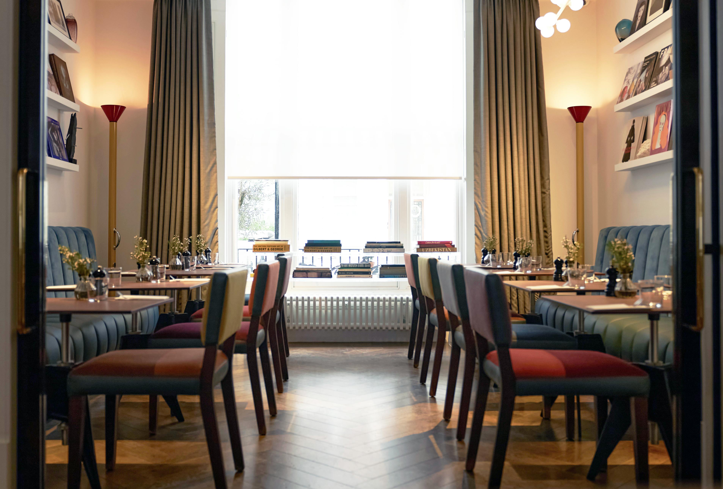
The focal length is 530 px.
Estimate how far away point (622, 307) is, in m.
2.102
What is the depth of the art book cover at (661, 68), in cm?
421.1
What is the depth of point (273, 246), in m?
5.301
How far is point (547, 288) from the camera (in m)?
2.871
